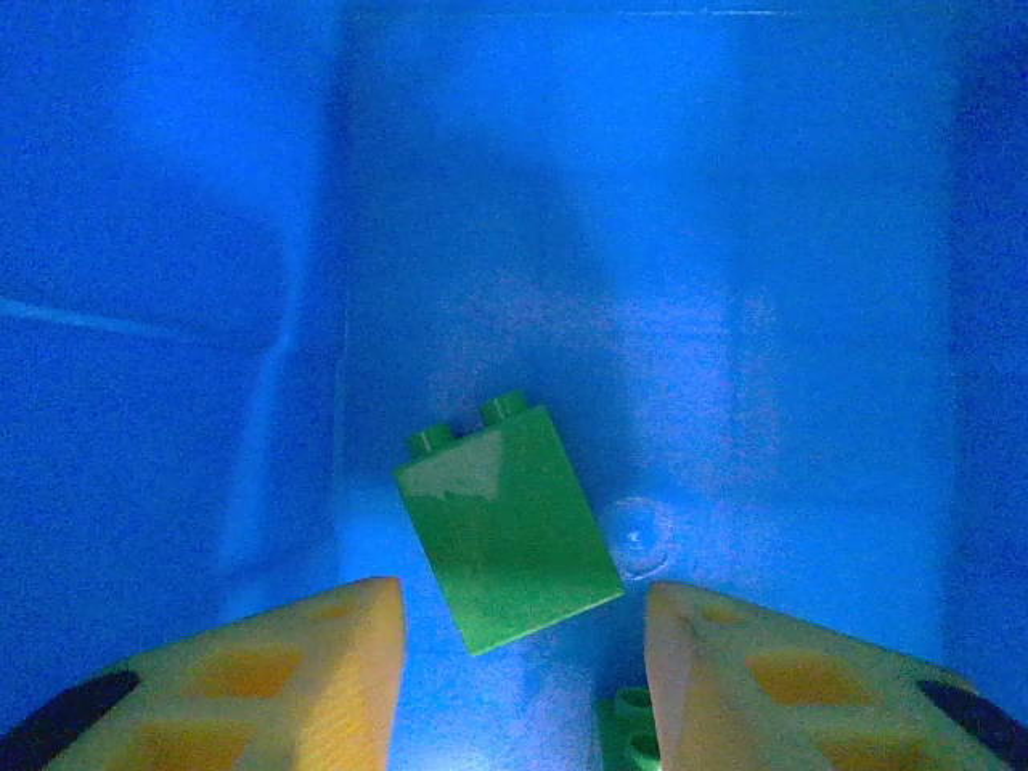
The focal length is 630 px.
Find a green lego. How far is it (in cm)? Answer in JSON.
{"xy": [501, 514], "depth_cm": 11.7}
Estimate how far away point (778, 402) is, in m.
0.127
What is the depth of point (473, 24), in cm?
13.1
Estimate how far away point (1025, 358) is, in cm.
12.0
